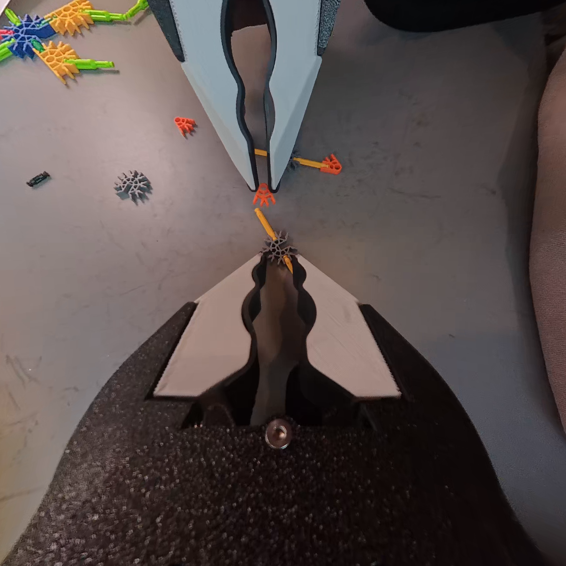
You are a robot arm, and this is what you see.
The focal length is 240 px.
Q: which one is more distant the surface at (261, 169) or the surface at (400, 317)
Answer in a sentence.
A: Of the two, the surface at (261, 169) and the surface at (400, 317), the farther is the surface at (261, 169).
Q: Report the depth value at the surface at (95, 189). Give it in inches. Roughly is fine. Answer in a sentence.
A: The range from the camera to the surface at (95, 189) is 7 inches.
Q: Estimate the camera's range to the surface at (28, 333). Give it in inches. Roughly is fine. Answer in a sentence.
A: Relative to the camera, the surface at (28, 333) sits at a depth of 6 inches.
